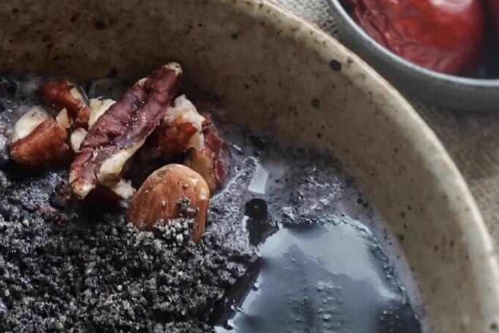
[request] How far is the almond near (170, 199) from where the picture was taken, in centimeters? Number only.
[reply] 28.8
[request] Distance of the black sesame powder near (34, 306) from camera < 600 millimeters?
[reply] yes
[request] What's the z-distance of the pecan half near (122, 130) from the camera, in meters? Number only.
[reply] 0.294
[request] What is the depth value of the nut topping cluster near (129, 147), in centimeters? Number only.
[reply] 29.1
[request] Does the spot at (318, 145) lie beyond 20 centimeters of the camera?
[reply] yes
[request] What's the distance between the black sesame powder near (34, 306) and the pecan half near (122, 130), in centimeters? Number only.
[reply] 3.6
